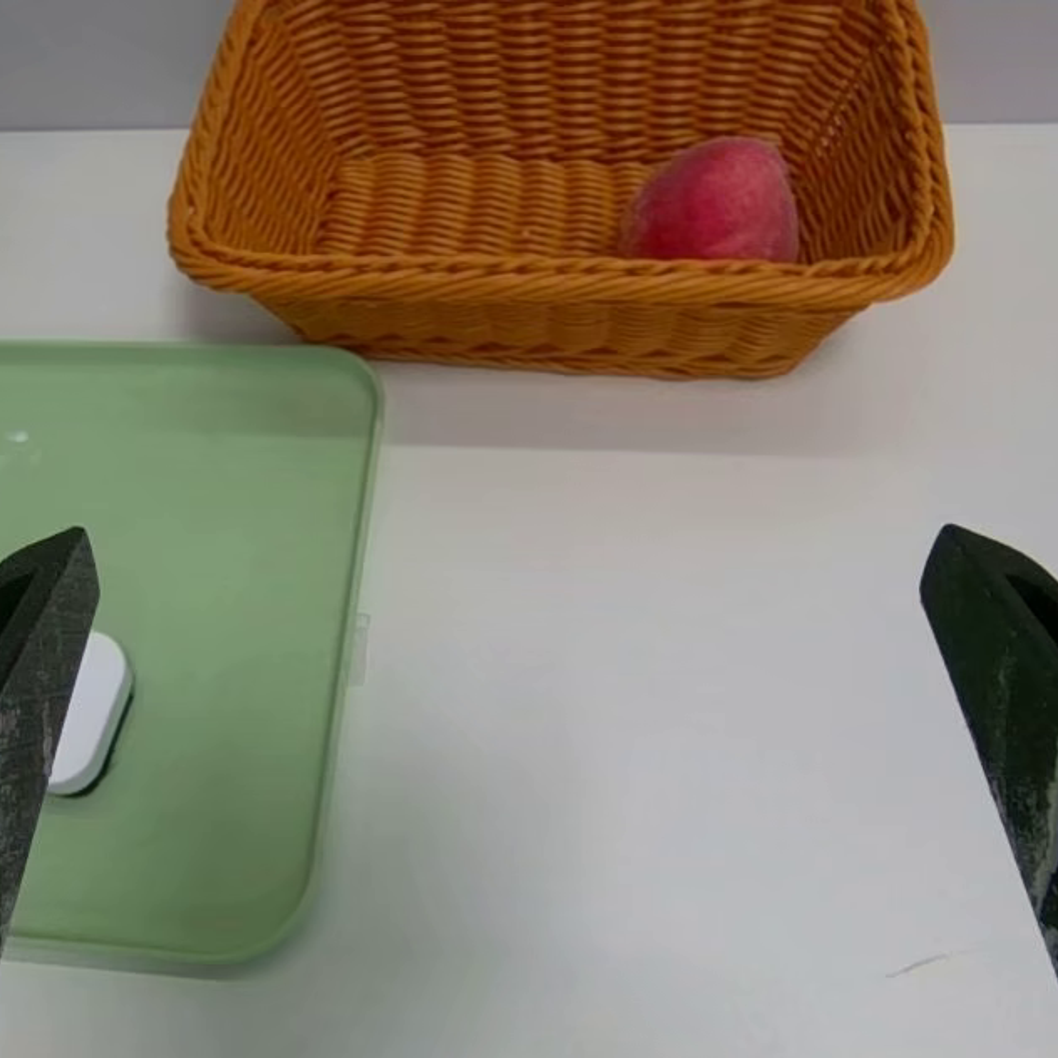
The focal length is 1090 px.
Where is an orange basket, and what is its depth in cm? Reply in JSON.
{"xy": [429, 139], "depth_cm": 54.2}
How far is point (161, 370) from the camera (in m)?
0.498
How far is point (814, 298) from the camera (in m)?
0.380
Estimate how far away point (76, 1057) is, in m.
0.359
